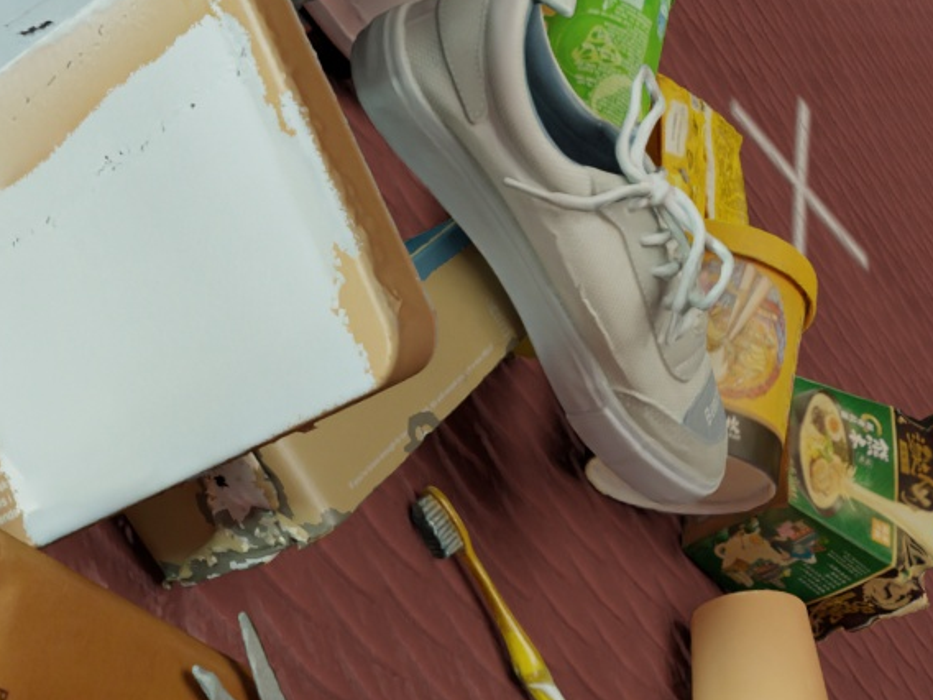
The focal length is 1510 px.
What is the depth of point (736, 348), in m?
0.69
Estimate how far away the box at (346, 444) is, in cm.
55.8
